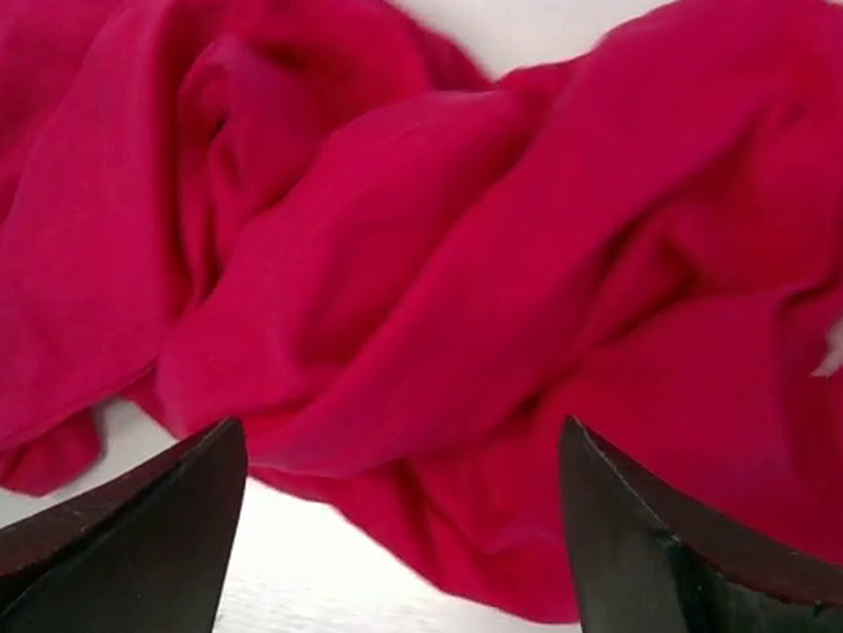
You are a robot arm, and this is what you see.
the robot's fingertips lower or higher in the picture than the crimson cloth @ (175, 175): lower
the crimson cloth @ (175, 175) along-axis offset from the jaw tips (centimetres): 12.7
